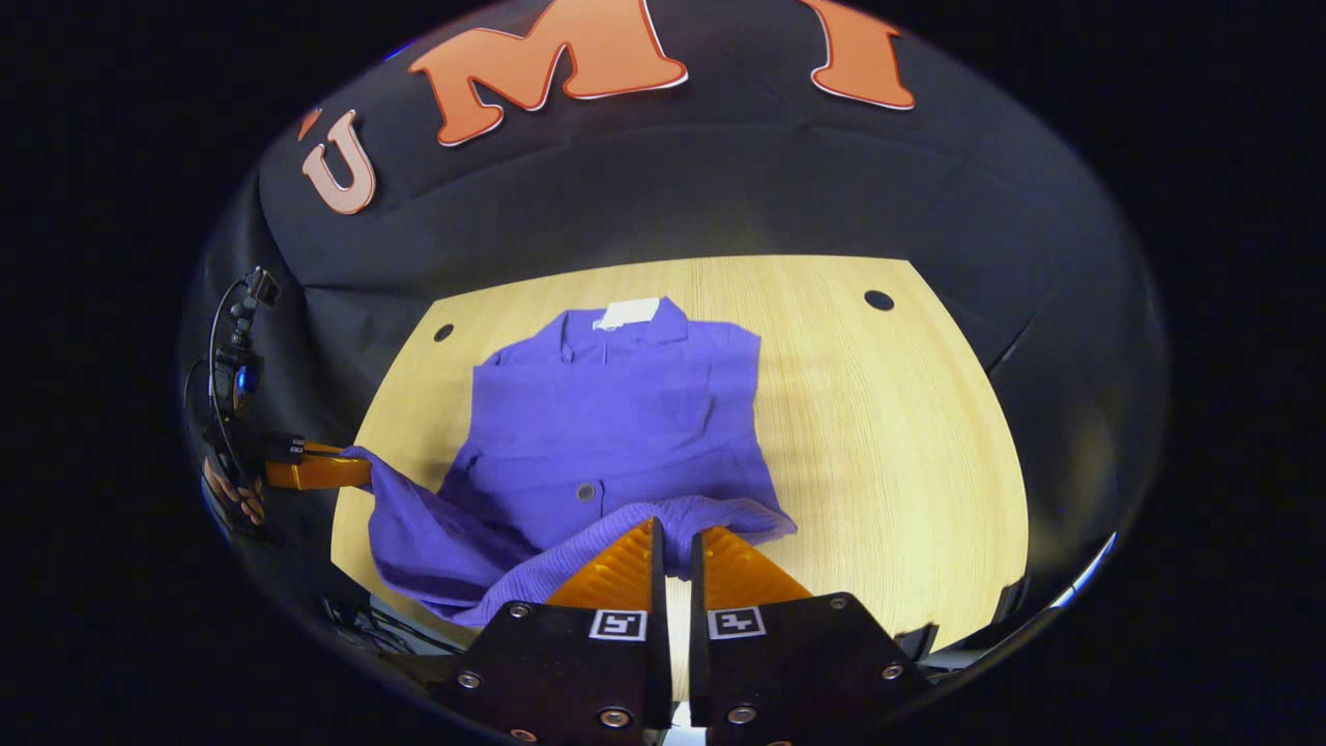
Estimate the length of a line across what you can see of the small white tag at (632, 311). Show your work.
Real size ≈ 9.4 cm
Opposite edges: (601, 318), (658, 306)
Apparent size = √((658 - 601)² + (318 - 306)²) = 58 px
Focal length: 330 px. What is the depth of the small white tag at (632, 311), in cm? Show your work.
Depth = focal length × real size / apparent size = 330 × 9.4 / 58 = 53.5 cm
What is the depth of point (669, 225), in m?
0.509
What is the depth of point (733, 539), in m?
0.119
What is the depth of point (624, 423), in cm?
38.2
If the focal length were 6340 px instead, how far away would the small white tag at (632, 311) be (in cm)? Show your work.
Depth = focal length × real size / apparent size = 6340 × 9.4 / 58 = 1027.5 cm
